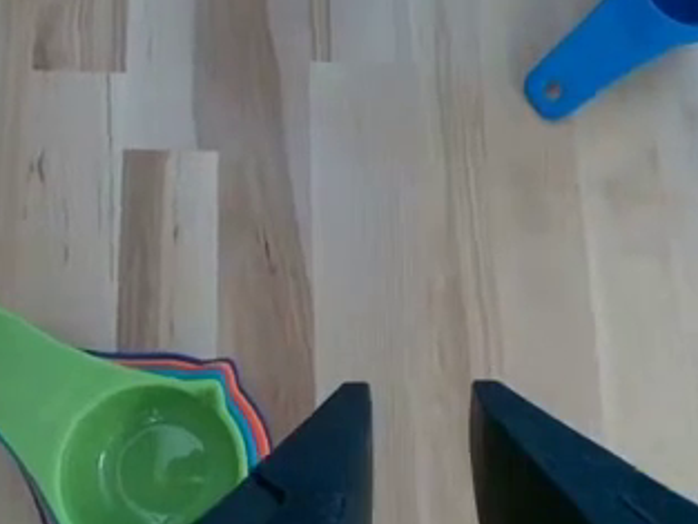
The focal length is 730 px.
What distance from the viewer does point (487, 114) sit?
14.44 inches

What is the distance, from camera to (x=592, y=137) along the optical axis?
37.0 cm

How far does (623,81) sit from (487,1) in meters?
0.083

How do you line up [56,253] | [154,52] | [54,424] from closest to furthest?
[54,424] → [56,253] → [154,52]

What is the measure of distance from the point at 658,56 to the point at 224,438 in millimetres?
299

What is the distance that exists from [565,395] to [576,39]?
175 mm

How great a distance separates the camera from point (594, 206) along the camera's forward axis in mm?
360

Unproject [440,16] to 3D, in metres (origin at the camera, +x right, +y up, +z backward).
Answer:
(0.047, 0.126, -0.378)

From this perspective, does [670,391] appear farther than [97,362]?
Yes

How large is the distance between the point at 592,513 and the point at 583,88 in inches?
12.93

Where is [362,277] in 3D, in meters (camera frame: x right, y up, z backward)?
(0.007, -0.008, -0.340)

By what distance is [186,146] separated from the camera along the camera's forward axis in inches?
13.67

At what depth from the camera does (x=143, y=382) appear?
0.251 meters

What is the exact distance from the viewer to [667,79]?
1.254ft

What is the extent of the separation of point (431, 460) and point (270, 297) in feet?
0.340

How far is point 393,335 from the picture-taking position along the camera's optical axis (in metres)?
0.335

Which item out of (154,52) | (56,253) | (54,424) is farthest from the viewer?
(154,52)

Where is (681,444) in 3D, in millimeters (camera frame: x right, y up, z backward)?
(156, -86, -335)

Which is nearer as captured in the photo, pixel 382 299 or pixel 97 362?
pixel 97 362

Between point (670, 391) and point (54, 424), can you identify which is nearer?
point (54, 424)

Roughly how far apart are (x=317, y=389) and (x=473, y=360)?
74mm

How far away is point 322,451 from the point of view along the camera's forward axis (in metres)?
0.079

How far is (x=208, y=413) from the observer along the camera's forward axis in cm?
25.6
